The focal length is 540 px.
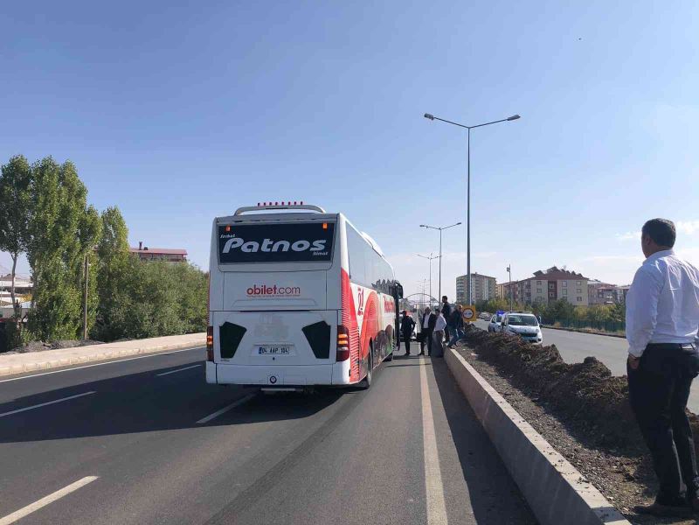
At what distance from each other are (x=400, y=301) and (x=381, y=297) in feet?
31.8

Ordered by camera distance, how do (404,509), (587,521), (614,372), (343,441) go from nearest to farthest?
(587,521) → (404,509) → (343,441) → (614,372)

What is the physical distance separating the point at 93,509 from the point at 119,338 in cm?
3845

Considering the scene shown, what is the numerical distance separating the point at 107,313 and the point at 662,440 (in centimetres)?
4247

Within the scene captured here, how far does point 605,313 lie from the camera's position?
71.4 m

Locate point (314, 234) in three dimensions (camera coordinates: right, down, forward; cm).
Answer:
(-61, -48, 938)

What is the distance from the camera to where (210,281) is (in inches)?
379

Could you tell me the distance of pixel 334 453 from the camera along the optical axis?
6.43 metres

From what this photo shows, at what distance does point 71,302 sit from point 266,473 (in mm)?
32150

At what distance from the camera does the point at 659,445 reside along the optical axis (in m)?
3.64

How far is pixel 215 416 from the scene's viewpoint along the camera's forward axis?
8.72 meters

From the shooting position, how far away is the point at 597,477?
452 centimetres

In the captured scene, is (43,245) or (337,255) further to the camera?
(43,245)

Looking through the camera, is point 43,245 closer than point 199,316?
Yes

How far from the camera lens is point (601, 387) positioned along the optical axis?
7012 mm

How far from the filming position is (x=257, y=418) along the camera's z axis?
8.62 meters

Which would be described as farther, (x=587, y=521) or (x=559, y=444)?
(x=559, y=444)

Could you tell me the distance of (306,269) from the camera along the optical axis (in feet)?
30.4

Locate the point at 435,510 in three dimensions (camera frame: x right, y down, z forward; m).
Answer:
(0.73, 2.10, 4.59)

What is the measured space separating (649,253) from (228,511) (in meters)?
3.92

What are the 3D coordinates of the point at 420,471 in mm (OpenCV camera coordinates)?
(754, 2206, 5719)

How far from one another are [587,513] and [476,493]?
1.68 meters

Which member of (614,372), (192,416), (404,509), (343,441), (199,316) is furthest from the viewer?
(199,316)
